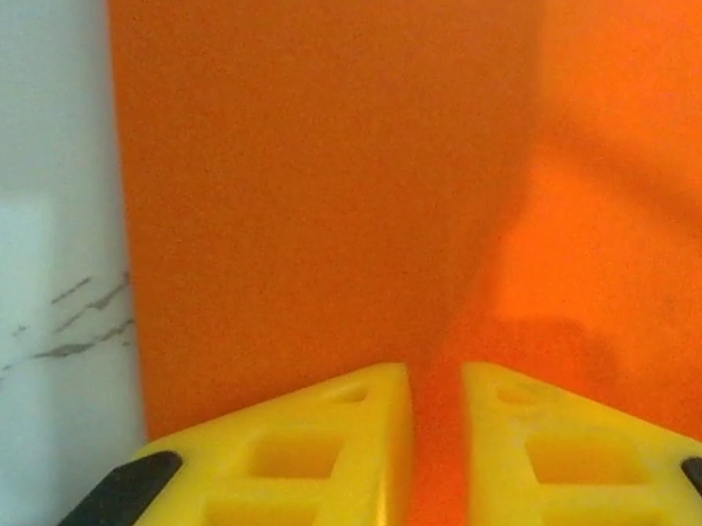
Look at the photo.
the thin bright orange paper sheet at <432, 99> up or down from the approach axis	up
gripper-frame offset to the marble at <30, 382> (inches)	left 1.6 / up 1.1 / back 1.0
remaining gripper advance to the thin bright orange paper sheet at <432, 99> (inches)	0.4
